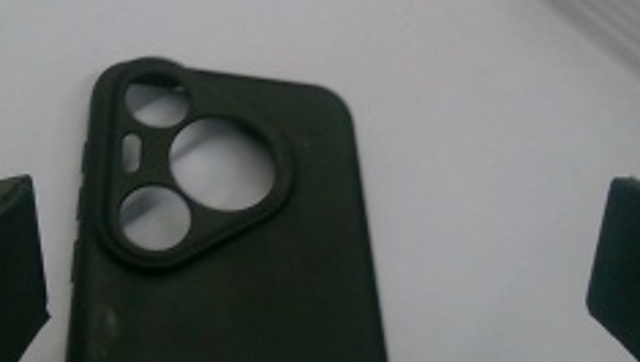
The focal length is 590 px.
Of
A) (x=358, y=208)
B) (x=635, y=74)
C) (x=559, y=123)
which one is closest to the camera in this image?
(x=358, y=208)

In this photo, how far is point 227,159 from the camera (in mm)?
170

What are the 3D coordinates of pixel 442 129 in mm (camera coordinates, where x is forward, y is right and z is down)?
(208, 41, -18)

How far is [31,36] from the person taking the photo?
0.17 metres

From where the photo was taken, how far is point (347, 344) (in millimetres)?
147

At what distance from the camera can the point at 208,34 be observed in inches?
7.61

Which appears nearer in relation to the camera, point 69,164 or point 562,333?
point 69,164

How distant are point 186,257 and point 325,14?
11.4 centimetres

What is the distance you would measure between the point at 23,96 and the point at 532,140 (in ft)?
0.56

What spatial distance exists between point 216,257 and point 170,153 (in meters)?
0.03

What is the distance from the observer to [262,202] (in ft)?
0.51

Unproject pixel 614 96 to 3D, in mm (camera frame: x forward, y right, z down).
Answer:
(247, 115, -33)

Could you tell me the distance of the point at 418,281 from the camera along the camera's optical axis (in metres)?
0.17

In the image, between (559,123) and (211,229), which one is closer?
(211,229)

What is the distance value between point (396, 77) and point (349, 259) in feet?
0.26

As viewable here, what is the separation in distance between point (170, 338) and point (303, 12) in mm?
129

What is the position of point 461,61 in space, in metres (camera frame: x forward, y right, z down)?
(0.228, 0.052, -0.044)

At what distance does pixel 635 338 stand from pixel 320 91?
115 millimetres

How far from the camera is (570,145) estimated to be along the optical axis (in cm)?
22.5

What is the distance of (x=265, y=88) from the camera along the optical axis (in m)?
0.18

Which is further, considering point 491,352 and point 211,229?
point 491,352

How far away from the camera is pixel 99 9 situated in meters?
0.18

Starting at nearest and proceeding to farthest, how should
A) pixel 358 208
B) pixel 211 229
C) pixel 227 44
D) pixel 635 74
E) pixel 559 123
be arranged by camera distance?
pixel 211 229
pixel 358 208
pixel 227 44
pixel 559 123
pixel 635 74
